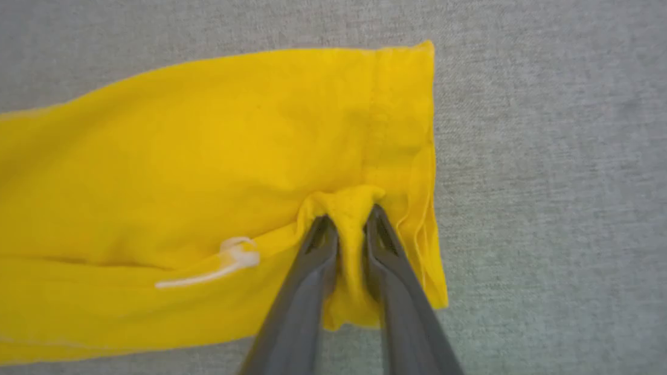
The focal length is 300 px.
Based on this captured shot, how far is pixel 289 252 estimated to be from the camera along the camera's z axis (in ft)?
0.32

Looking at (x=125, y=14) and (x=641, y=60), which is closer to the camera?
(x=641, y=60)

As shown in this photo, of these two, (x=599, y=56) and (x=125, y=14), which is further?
(x=125, y=14)

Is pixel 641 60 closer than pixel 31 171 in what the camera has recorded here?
Yes

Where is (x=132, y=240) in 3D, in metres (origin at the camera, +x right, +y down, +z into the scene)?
(-0.070, 0.019, 0.105)

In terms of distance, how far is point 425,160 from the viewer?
9.5cm

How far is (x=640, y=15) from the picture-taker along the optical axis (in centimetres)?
9.5

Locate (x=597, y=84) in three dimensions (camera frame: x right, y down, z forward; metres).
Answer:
(0.087, -0.034, 0.093)

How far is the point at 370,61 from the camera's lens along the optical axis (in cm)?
10.0

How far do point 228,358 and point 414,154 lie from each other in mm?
94

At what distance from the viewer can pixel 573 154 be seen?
0.297 ft

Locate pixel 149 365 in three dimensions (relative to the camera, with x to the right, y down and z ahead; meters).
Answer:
(-0.065, 0.063, 0.106)

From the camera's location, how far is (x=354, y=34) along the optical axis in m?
0.10

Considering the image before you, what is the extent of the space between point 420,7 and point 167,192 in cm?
11.0

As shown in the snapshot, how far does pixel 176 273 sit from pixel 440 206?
91mm

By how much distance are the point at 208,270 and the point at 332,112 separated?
2.65 inches

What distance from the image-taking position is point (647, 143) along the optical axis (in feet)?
0.29

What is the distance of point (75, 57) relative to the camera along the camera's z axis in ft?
0.40

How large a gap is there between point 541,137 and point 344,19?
0.255 feet

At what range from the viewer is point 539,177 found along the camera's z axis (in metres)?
0.09

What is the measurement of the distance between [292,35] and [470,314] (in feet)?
0.36
